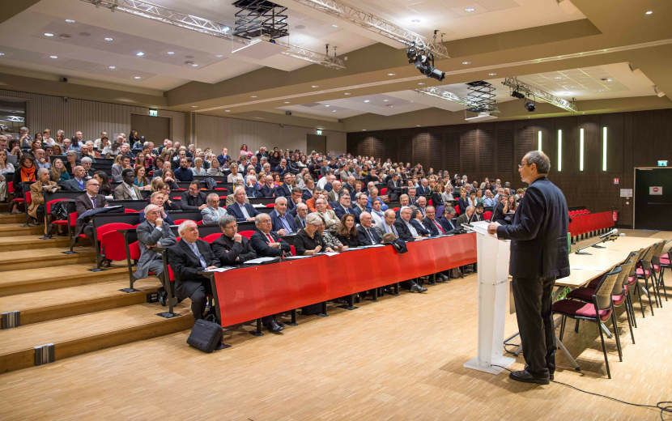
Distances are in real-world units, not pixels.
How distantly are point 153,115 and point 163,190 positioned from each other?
9.10m

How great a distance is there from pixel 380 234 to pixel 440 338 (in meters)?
2.41

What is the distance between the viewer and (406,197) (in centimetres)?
830

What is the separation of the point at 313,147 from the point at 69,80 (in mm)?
9175

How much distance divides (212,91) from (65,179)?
639 centimetres

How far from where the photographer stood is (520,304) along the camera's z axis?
316cm

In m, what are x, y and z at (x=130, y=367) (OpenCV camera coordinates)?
(-1.54, 1.18, 3.63)

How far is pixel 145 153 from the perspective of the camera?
9891 millimetres

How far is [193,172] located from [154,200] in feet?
14.2

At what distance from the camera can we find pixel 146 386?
3275mm

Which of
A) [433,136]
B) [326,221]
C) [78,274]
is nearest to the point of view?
[78,274]

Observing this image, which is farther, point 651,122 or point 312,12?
point 651,122

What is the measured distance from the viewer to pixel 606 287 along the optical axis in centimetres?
358

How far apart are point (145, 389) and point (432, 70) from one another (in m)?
6.99

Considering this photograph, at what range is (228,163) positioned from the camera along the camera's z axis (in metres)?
12.1

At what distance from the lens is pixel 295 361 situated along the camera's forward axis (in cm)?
380

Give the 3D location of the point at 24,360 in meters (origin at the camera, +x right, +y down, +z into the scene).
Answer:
(-2.28, 1.10, 3.54)

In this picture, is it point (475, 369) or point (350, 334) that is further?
point (350, 334)

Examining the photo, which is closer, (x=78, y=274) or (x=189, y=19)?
(x=78, y=274)

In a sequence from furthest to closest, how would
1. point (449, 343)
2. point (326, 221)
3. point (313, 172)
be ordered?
1. point (313, 172)
2. point (326, 221)
3. point (449, 343)

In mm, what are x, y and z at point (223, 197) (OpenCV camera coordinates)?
(-1941, -230, 8312)

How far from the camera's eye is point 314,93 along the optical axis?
12625 mm

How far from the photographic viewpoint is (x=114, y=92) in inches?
543
